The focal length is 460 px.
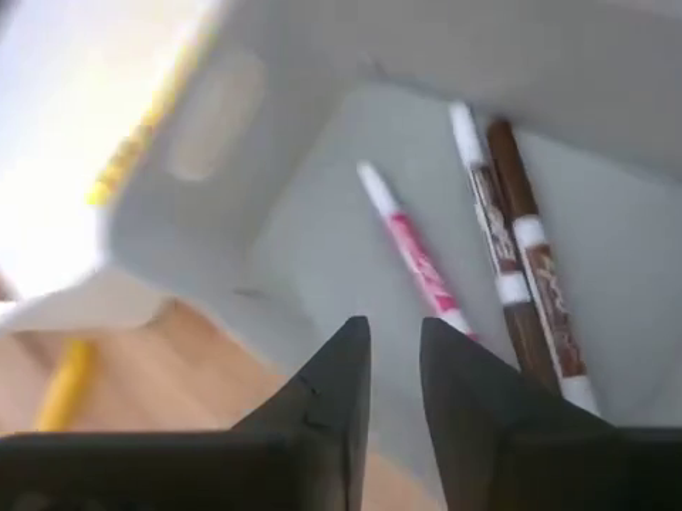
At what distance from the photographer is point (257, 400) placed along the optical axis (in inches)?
8.71

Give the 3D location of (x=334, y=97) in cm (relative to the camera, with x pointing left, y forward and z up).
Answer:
(0.3, 23.1, 7.9)

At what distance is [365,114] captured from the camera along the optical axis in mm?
228

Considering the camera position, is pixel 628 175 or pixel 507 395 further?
pixel 628 175

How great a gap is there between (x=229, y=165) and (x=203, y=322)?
0.289 feet

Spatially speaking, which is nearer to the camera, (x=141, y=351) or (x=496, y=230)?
(x=496, y=230)

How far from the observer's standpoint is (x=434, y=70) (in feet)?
0.634

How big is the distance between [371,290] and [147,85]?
21.9 centimetres

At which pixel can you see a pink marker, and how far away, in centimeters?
(415, 263), 19.5 centimeters

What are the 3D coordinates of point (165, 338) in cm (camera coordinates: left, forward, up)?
(9.6, 25.5, -4.6)

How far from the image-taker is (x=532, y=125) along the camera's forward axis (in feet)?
0.611

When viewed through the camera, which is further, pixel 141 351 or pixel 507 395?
pixel 141 351

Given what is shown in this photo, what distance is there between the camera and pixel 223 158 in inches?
8.08

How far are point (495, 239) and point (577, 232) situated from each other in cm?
3.1

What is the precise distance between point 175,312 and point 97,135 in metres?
0.139

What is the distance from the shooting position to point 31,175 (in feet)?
0.947

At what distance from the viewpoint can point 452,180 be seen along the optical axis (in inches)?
7.93

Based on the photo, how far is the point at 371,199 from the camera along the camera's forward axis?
217 millimetres
